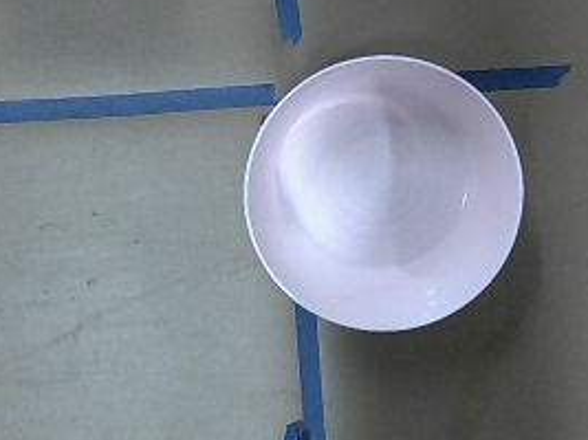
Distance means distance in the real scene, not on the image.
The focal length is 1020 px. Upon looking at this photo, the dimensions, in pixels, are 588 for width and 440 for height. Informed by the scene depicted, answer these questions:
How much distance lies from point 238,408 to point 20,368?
0.10 metres

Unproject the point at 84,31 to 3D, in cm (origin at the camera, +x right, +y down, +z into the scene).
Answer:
(-9.5, -8.6, 46.4)

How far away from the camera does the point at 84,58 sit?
0.47 m

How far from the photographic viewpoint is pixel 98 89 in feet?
1.54

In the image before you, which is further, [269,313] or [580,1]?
[269,313]

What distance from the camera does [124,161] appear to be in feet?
1.56

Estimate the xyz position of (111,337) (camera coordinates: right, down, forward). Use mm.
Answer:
(-86, 55, 495)

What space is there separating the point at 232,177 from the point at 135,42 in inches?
2.99

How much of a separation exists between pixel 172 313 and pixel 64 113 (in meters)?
0.11

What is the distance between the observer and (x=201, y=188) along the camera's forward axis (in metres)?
0.48

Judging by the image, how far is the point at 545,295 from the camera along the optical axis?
1.595 feet

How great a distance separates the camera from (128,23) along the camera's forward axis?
1.519ft

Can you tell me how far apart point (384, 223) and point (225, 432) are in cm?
12.8

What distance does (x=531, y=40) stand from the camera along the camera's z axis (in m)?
0.46

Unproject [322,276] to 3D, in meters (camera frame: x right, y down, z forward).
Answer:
(0.013, 0.025, 0.464)

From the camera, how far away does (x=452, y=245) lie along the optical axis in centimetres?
46.4

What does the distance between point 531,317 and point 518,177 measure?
9.1cm

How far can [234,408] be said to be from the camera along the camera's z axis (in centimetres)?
50.2

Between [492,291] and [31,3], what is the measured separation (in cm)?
25.2

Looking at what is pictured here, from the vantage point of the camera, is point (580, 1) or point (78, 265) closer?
point (580, 1)
